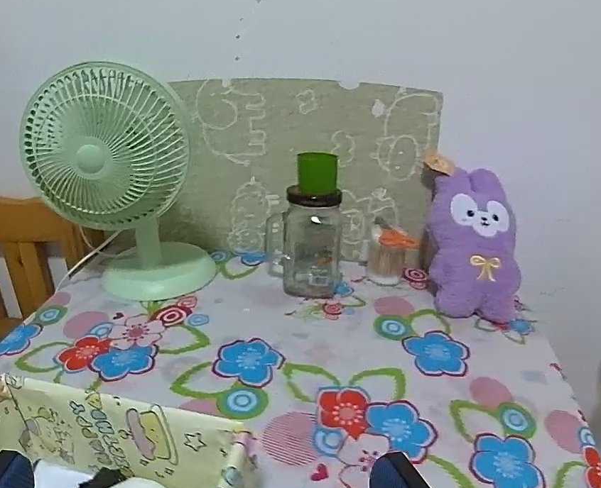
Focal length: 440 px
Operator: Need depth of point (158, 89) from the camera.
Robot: 44.2 centimetres
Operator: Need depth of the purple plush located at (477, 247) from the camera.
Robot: 55.5 centimetres
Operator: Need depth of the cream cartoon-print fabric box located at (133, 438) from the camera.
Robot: 24.7 centimetres
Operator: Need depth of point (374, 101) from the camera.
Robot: 62.4 centimetres
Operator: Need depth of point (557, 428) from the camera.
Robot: 37.1 centimetres
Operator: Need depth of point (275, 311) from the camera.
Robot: 54.8 centimetres
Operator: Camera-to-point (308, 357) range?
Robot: 46.2 centimetres
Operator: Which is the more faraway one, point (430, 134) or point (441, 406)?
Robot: point (430, 134)
